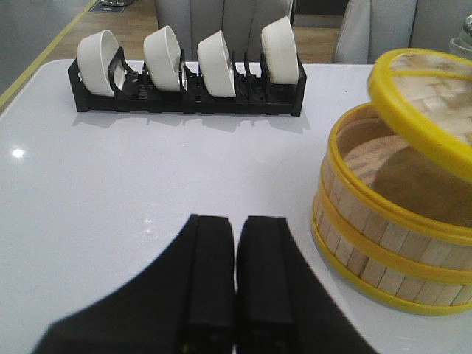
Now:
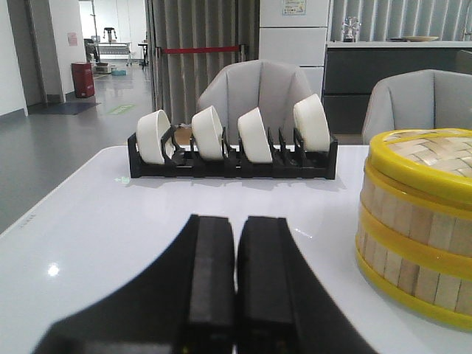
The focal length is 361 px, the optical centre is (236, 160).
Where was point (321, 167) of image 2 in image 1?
[287, 102]
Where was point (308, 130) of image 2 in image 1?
[276, 63]
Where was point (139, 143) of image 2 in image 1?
[81, 72]
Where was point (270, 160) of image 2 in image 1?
[233, 95]
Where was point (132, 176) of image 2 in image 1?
[78, 110]
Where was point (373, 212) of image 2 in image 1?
[332, 197]
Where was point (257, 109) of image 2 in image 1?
[219, 34]
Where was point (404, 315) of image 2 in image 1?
[348, 293]
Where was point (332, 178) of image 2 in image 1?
[298, 114]
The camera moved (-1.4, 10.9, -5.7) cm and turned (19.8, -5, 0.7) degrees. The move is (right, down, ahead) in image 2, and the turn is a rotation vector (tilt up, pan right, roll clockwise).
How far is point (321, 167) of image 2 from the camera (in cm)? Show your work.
Same point in image 1: (287, 102)
Lens distortion: small
With the camera's turn undone = (287, 102) rotated by (-19.8, 5, -0.7) degrees = (320, 227)
Shift in y = 227 − 167 = 60 px
Pixels from centre = 227 − 160 = 67 px
Depth = (focal length × move down − pixels from centre × move ahead) ÷ shift = (361 × 10.9 − 67 × (-5.7)) ÷ 60 = (3934.9 − (-381.9)) ÷ 60 = 4316.8 ÷ 60 = 71.9 cm
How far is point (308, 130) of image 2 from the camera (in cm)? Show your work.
Same point in image 1: (276, 63)
Lens distortion: small
With the camera's turn undone = (276, 63) rotated by (-19.8, 5, -0.7) degrees = (306, 189)
Shift in y = 189 − 130 = 59 px
Pixels from centre = 189 − 160 = 29 px
Depth = (focal length × move down − pixels from centre × move ahead) ÷ shift = (361 × 10.9 − 29 × (-5.7)) ÷ 59 = (3934.9 − (-165.3)) ÷ 59 = 4100.2 ÷ 59 = 69.5 cm
